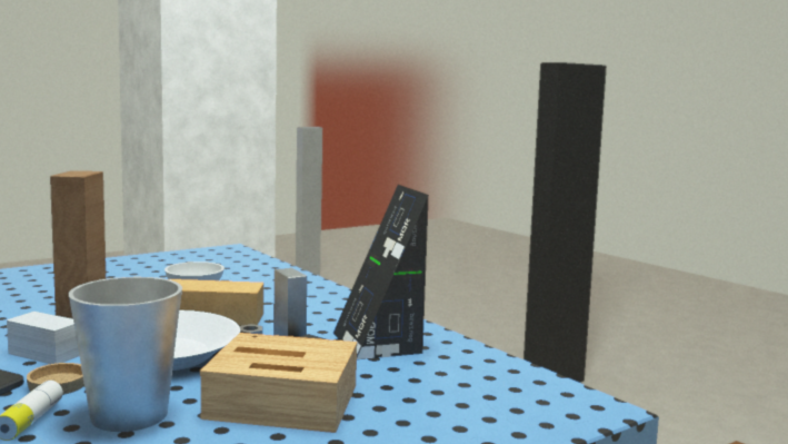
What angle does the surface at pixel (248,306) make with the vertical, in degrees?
~0°.
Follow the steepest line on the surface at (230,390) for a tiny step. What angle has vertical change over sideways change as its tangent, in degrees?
~90°.
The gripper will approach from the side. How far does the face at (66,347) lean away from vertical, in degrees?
~0°.
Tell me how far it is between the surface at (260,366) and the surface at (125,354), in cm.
~11cm.
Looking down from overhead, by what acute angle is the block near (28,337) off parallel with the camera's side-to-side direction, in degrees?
~22°.
